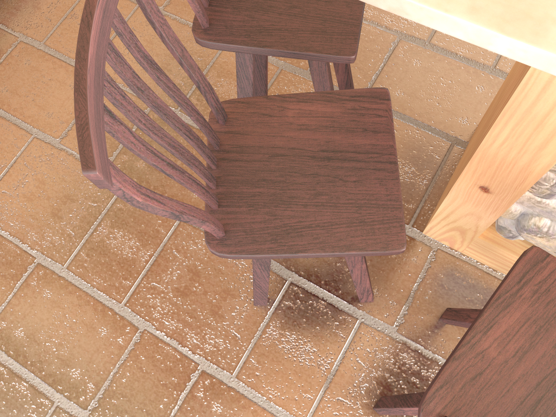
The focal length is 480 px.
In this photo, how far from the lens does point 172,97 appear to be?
0.90 metres

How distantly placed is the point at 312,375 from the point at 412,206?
0.75 m

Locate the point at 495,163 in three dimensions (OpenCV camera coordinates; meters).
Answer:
(0.54, -0.11, 1.19)

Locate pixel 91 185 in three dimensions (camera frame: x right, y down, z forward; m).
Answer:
(-0.80, -0.10, 2.06)

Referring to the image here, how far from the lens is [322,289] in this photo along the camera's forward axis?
71.7 inches

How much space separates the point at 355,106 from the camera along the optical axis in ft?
3.61

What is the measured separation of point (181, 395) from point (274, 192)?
1.05 metres

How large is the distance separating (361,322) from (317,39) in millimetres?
1042

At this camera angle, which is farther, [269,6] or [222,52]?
[222,52]

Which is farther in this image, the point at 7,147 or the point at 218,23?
the point at 7,147

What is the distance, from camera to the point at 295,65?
2.17 metres

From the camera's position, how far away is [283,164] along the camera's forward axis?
1.07 m

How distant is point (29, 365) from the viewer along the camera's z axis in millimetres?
1829

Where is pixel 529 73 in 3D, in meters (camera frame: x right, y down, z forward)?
(0.46, -0.25, 0.89)

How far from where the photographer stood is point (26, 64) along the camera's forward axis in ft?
7.60

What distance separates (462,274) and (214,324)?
94 centimetres

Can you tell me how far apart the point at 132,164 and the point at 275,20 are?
1.11m

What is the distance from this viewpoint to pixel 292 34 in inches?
46.7

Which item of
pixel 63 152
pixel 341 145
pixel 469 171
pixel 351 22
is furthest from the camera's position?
pixel 63 152

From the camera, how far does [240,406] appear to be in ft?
5.61

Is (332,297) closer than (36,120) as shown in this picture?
Yes

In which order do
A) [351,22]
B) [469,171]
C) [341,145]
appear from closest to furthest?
[341,145] → [351,22] → [469,171]

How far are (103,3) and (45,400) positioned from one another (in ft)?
5.26
